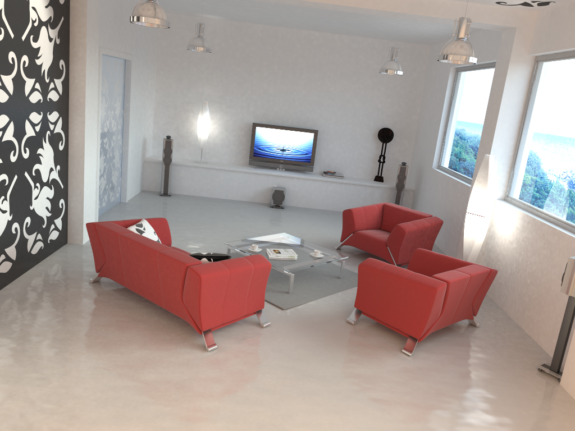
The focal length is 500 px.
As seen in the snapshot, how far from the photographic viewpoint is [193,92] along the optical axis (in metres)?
10.3

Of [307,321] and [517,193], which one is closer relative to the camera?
[307,321]

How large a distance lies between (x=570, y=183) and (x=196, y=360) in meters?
4.10

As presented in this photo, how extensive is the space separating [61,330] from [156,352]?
0.91m

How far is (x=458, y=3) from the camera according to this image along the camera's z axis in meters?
5.90

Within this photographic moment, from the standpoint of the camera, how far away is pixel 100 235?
500cm

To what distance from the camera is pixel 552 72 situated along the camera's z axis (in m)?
5.70

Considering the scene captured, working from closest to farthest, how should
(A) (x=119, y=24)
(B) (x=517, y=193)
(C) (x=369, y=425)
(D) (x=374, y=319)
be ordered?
(C) (x=369, y=425)
(D) (x=374, y=319)
(B) (x=517, y=193)
(A) (x=119, y=24)

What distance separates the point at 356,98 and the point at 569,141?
560cm

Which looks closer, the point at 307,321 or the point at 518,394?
the point at 518,394

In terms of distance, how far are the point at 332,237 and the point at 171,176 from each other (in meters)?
3.74

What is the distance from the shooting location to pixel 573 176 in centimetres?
510

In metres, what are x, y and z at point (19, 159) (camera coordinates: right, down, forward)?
(-2.73, -0.57, 5.06)

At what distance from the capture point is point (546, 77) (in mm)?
5805

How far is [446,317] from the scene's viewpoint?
483 centimetres

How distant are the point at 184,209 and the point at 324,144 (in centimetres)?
339

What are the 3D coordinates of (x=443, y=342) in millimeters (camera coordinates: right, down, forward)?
(1556, 1265, 4954)

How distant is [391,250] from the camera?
268 inches

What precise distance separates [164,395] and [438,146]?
708 cm

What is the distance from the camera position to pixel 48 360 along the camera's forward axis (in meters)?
3.88

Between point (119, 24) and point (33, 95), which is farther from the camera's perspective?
point (119, 24)

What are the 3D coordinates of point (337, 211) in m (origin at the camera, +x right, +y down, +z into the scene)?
(1.03, -0.07, 10.22)

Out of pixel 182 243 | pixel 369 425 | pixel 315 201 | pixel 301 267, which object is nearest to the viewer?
pixel 369 425
